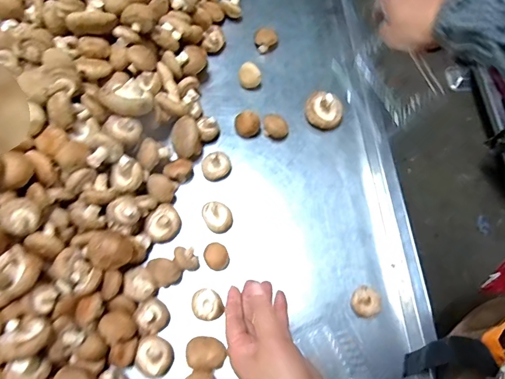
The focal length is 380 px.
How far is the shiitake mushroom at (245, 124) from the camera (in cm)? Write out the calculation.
Edge pixels: (247, 110), (247, 138)
Real span ~ 4.8 cm
Span in the image = 138 - 110 = 28 px
Distance = focal length * real span / span in the image = 380 * 4.8 / 28 = 65.1 cm
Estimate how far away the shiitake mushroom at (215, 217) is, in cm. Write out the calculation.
Edge pixels: (217, 201), (217, 233)
Real span ~ 4.9 cm
Span in the image = 233 - 201 = 32 px
Distance = focal length * real span / span in the image = 380 * 4.9 / 32 = 58.2 cm
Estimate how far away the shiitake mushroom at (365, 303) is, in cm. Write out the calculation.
Edge pixels: (365, 284), (365, 318)
Real span ~ 4.8 cm
Span in the image = 318 - 284 = 34 px
Distance = focal length * real span / span in the image = 380 * 4.8 / 34 = 53.6 cm
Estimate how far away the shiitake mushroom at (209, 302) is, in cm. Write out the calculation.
Edge pixels: (207, 288), (207, 321)
Real span ~ 4.7 cm
Span in the image = 321 - 288 = 33 px
Distance = focal length * real span / span in the image = 380 * 4.7 / 33 = 54.1 cm
